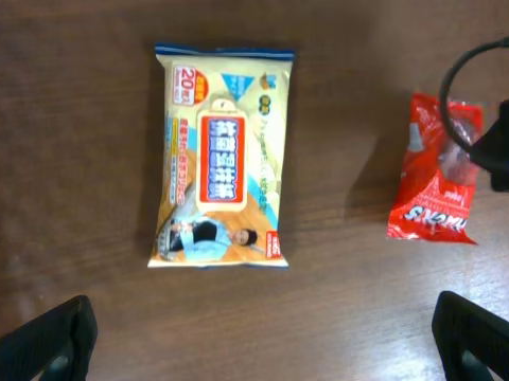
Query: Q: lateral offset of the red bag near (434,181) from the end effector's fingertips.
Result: Just about 16.8 centimetres right.
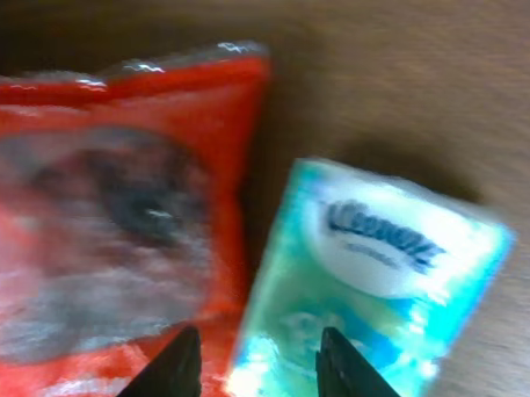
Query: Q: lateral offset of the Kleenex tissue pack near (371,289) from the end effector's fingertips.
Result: Just about 2.8 centimetres right.
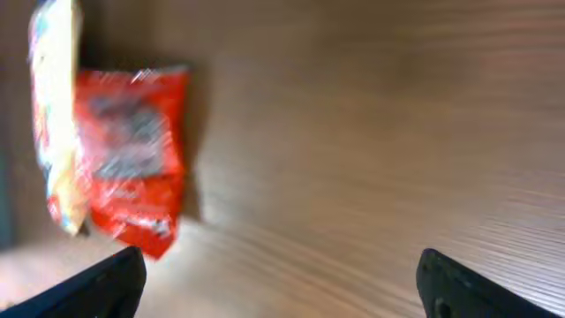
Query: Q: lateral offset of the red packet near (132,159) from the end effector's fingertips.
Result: Just about 12.9 centimetres left.
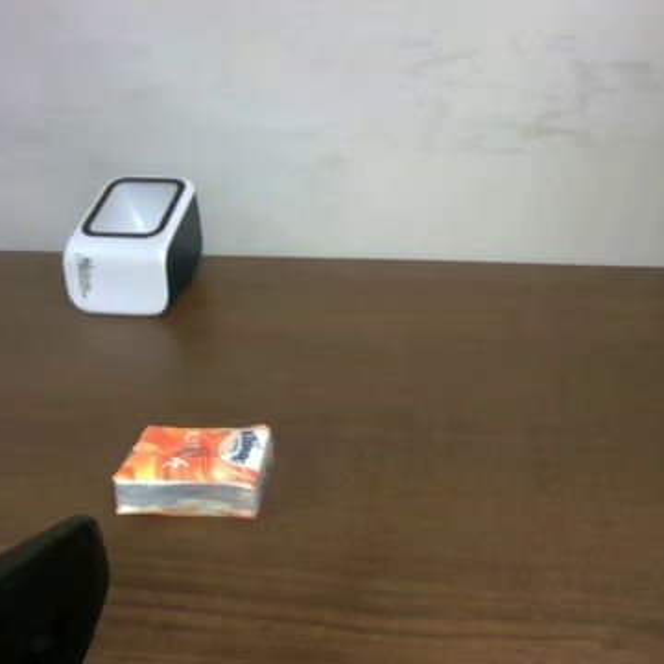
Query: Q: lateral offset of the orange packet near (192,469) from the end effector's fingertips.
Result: Just about 10.5 centimetres left.
